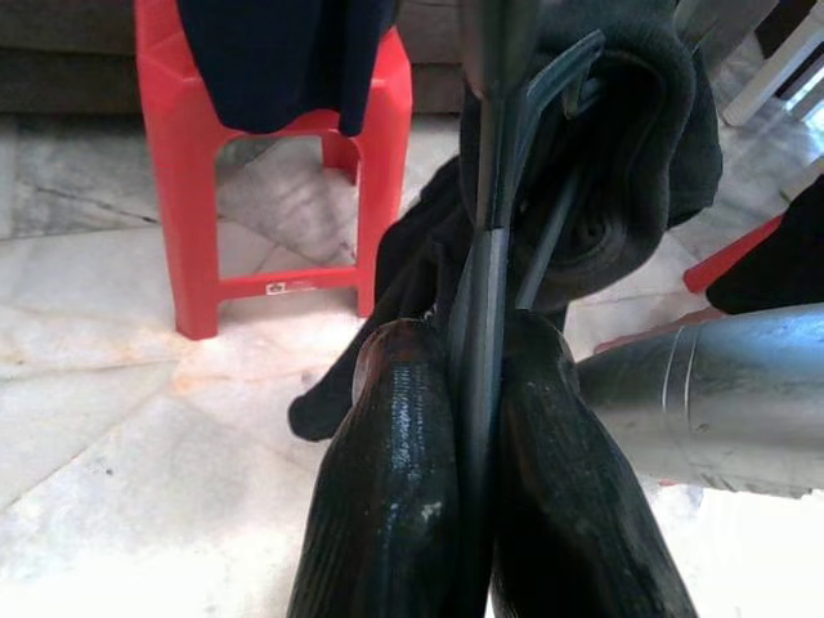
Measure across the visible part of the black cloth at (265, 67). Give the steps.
Physical span ≈ 15.0 cm
Opposite edges: (198, 67), (372, 67)
Span in the image = 372 - 198 = 174 px
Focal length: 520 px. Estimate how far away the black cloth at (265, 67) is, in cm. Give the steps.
Distance = focal length × physical span / span in the image = 520 × 15.0 / 174 = 44.8 cm
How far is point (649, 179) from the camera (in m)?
0.16
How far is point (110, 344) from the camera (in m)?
0.75
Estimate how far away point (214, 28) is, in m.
0.42
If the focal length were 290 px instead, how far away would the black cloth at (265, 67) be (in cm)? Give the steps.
Distance = focal length × physical span / span in the image = 290 × 15.0 / 174 = 25.0 cm
